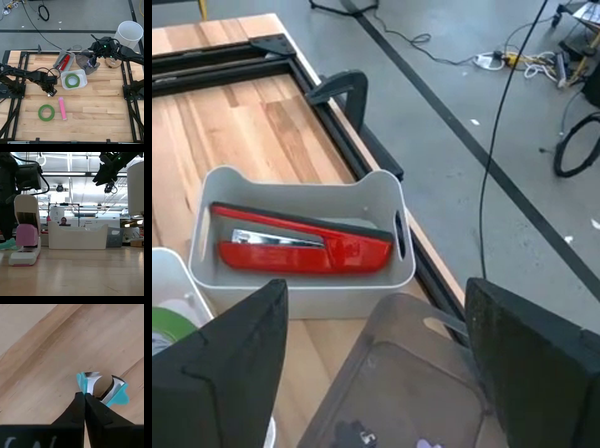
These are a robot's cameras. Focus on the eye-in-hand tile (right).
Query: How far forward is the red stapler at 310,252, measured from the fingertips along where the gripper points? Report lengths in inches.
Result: 11 inches.
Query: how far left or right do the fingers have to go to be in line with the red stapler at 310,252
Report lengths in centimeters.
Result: Left by 4 centimeters.
